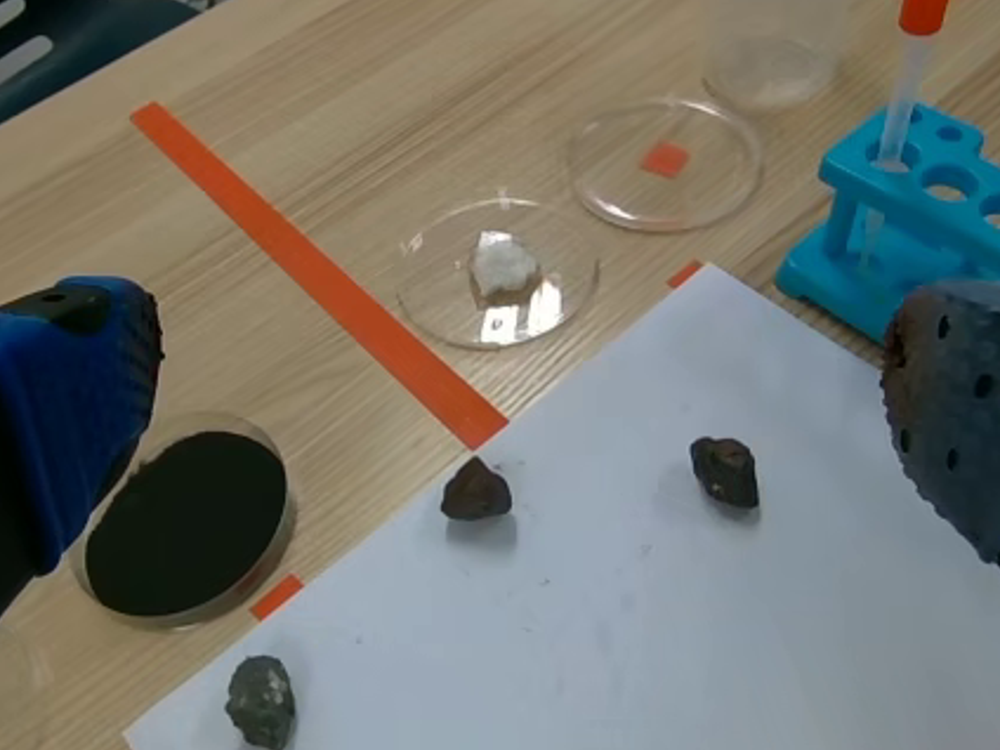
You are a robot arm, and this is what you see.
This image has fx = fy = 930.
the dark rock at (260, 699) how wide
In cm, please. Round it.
Somewhere near 2 cm.
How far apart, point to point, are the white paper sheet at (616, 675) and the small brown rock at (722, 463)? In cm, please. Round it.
They're about 8 cm apart.
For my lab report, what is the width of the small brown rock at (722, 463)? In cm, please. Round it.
The small brown rock at (722, 463): about 2 cm.
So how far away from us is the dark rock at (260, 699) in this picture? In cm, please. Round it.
Depth: 29 cm.
